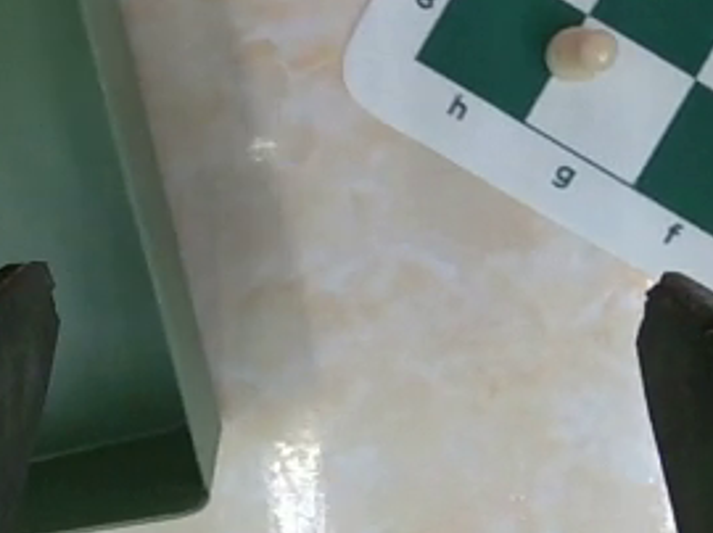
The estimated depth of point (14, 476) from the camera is 0.136 m.
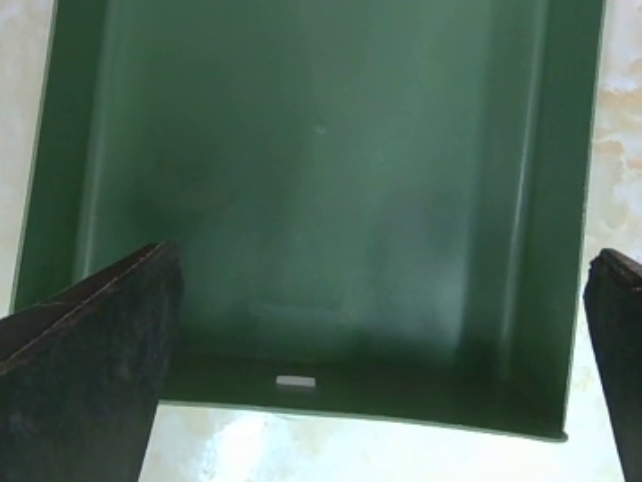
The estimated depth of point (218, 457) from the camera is 0.296 m.
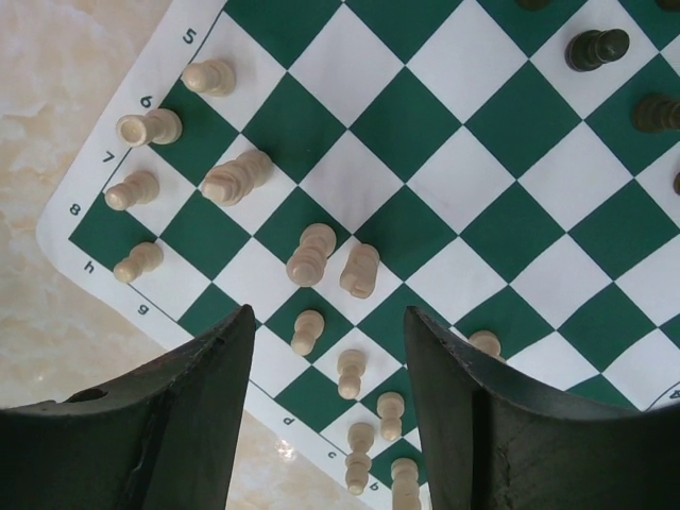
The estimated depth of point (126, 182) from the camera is 0.201 m.
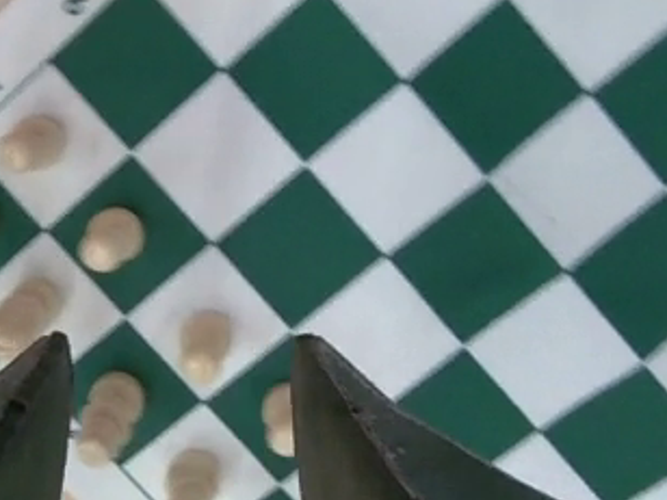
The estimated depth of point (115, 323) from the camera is 0.263 m.
